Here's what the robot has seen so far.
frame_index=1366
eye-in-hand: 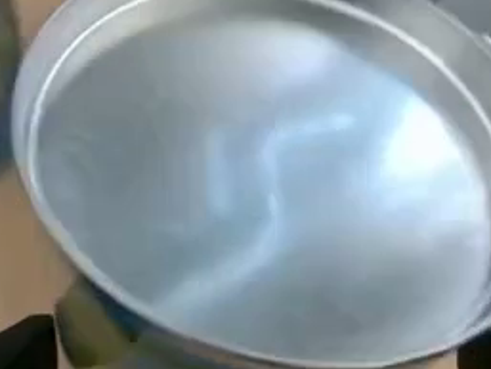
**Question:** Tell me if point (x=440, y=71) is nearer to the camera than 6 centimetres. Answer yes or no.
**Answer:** No

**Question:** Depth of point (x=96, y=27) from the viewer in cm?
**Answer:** Around 9.9 centimetres

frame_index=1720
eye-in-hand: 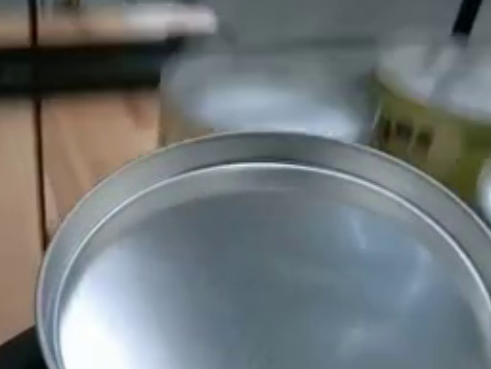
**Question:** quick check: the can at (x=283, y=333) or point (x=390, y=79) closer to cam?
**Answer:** The can at (x=283, y=333)

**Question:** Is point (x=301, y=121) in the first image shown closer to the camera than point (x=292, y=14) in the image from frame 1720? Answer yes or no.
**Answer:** Yes

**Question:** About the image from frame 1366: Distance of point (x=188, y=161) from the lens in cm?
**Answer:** Around 9.4 centimetres

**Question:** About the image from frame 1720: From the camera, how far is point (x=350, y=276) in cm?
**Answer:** Around 10.0 centimetres

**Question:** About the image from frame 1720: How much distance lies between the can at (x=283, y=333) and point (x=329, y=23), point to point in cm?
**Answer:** Around 321.5 centimetres

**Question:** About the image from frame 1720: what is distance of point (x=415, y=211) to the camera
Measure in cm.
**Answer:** Around 10.8 centimetres

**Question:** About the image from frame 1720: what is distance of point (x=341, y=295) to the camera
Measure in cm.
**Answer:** Around 9.6 centimetres

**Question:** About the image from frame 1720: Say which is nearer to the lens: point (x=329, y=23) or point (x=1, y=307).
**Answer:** Point (x=1, y=307)

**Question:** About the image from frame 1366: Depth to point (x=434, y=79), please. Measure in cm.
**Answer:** Around 10.8 centimetres

